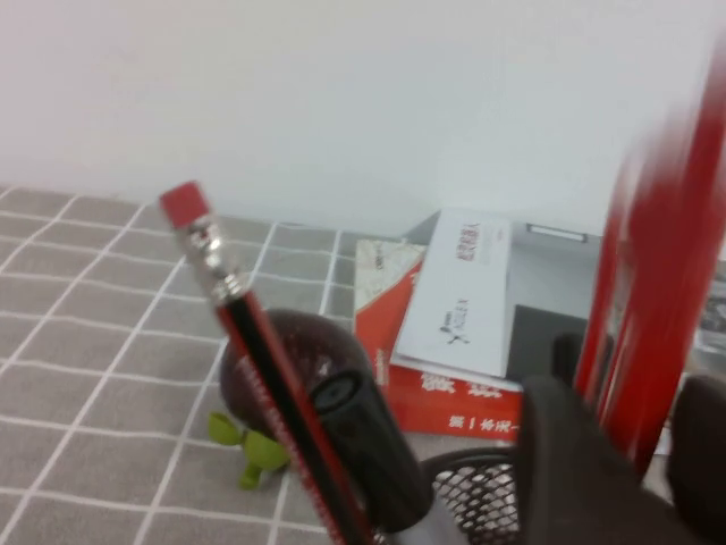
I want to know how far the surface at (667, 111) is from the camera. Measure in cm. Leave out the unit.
46.1
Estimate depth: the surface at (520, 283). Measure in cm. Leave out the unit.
43.2
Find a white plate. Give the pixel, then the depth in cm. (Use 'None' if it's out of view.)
None
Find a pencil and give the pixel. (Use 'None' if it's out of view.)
(227, 295)
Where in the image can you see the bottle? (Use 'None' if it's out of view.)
None
